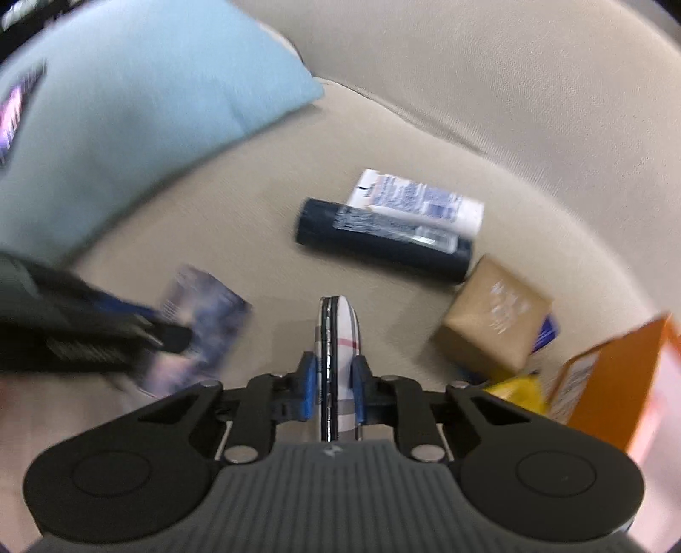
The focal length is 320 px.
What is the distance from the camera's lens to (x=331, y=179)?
263mm

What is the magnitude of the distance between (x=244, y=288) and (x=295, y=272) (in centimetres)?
3.8

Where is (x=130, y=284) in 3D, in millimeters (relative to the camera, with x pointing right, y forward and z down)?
(-183, 225, -8)

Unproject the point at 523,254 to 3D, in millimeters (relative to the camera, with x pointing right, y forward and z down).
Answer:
(146, 231, -33)

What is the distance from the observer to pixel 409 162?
0.903ft

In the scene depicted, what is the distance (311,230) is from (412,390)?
0.154m

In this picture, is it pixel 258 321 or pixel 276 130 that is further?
pixel 276 130

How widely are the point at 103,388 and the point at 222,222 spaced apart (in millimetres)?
169

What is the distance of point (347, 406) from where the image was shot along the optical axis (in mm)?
120

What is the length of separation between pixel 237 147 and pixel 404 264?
0.690 ft

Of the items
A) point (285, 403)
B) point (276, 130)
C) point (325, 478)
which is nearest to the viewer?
point (325, 478)

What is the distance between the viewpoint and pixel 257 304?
21.2cm

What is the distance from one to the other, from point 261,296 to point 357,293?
0.067 meters

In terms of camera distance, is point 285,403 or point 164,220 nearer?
point 285,403

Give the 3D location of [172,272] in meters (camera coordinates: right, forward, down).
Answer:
(-0.140, 0.228, -0.018)

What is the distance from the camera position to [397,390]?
88 millimetres

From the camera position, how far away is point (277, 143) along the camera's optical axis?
285 mm

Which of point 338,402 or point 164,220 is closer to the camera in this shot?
point 338,402

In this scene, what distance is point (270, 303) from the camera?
0.212 m

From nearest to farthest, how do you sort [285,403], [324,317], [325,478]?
[325,478]
[285,403]
[324,317]

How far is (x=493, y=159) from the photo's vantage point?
0.282 meters

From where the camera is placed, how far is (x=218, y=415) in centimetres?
8.0

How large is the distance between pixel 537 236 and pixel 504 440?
0.242 m
